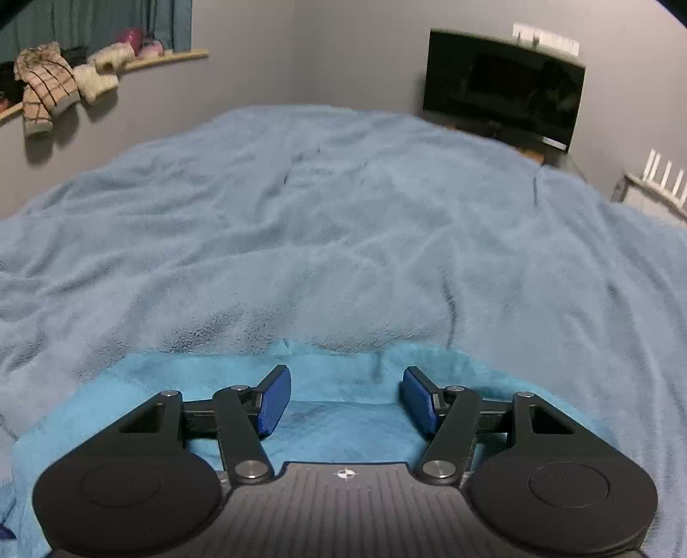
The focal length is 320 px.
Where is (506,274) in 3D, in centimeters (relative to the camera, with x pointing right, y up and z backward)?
(14.4, 2.4, -27.1)

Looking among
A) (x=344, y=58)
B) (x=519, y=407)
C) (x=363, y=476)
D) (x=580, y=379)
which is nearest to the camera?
(x=363, y=476)

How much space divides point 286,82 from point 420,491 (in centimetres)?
273.9

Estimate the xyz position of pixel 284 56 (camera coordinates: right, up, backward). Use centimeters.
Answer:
(-51.7, 189.5, -192.5)

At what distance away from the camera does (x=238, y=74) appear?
1746mm

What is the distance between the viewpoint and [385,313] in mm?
224

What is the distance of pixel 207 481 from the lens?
49 millimetres

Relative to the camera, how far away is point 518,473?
0.051 m

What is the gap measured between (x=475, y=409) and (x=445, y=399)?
15 millimetres

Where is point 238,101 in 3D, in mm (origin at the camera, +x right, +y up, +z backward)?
(-801, 1418, -1871)

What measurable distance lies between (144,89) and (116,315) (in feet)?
6.372

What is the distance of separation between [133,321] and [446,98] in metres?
1.846

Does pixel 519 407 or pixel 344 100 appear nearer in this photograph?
pixel 519 407

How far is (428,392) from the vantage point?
10.2cm

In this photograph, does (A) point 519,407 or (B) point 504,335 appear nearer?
(A) point 519,407

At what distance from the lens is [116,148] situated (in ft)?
4.350

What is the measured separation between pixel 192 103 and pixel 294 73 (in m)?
0.895

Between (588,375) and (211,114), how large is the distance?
233.7cm

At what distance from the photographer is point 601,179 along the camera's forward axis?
3.997 ft

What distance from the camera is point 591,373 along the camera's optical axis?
190 millimetres

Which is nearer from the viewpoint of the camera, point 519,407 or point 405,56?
point 519,407

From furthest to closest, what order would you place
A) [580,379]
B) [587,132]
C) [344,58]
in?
[344,58]
[587,132]
[580,379]

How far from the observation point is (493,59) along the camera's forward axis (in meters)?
1.191
